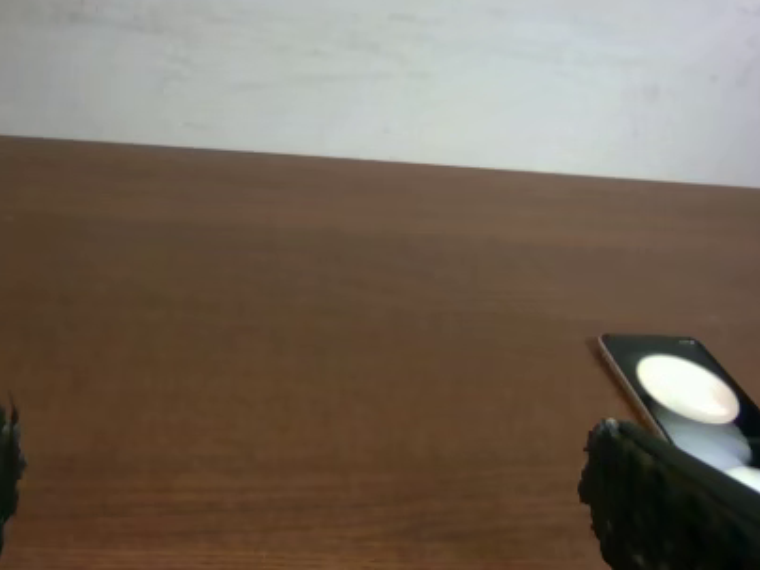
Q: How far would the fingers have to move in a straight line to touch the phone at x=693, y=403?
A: 346 mm
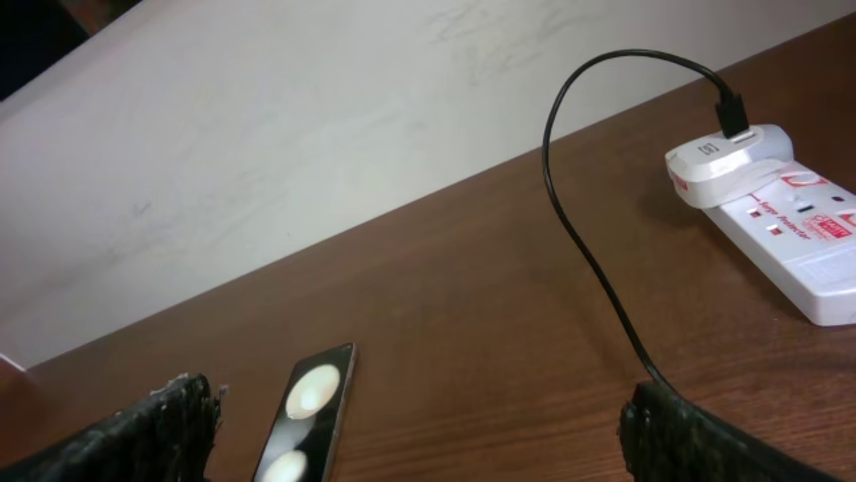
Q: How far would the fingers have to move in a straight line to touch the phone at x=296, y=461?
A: 284 mm
